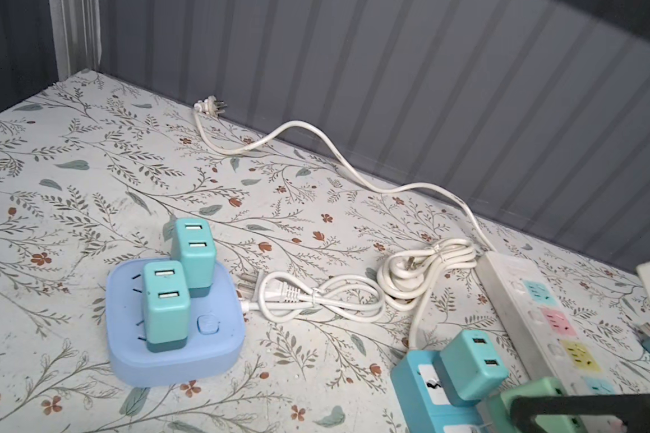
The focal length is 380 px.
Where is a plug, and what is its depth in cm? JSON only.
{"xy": [164, 273], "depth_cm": 25.1}
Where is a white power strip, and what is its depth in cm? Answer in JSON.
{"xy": [553, 351], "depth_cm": 38.8}
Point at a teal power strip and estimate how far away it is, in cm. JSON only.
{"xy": [445, 428], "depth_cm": 28.8}
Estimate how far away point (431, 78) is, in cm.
54.7
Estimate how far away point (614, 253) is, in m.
0.672
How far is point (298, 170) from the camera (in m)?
0.543
